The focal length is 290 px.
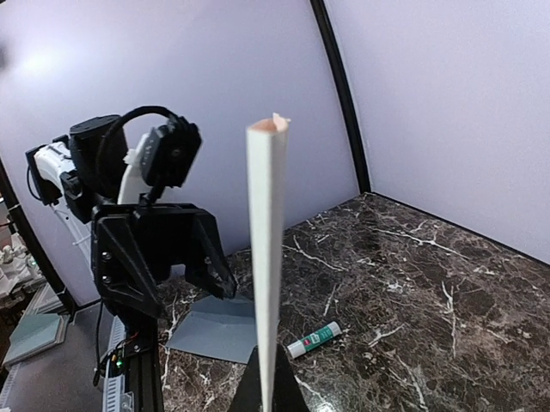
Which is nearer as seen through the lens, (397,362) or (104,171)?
(104,171)

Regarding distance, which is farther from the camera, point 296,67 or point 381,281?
point 296,67

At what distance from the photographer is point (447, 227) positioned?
0.60m

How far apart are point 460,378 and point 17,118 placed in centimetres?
105.0

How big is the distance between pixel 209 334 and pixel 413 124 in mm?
670

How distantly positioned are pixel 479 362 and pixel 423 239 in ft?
1.11

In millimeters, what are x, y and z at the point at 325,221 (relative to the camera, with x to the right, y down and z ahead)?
(164, 42, 819)

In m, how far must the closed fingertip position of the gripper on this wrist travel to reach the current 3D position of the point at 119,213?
0.18

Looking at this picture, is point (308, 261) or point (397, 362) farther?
point (308, 261)

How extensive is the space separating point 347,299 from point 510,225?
1.268 ft

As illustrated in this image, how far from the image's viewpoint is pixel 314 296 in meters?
0.56

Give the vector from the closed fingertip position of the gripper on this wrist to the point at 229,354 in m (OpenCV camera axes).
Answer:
(-0.067, 0.208, 0.377)

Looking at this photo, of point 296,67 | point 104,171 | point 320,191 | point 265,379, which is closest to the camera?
point 265,379

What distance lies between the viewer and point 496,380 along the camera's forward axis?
0.26 m

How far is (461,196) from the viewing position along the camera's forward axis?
0.59 m

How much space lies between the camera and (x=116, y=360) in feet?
1.67

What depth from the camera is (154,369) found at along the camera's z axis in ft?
1.55

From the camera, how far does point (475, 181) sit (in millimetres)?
532

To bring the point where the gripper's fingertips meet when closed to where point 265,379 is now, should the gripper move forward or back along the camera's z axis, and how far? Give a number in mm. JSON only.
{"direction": "back", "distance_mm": 23}

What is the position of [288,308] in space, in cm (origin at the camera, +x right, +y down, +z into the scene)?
(4.1, 19.7, 54.7)

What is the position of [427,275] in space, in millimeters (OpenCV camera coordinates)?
(308, 131, 498)

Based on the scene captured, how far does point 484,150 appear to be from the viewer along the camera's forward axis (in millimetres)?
482

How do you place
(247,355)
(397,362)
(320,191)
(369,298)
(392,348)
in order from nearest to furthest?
1. (397,362)
2. (392,348)
3. (247,355)
4. (369,298)
5. (320,191)

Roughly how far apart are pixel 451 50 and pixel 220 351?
2.409 feet

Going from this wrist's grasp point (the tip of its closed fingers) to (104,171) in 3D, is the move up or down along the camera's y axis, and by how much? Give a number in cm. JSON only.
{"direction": "up", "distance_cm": 8.6}

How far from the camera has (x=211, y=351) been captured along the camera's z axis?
19.12 inches

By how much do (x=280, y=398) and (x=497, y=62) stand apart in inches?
23.57
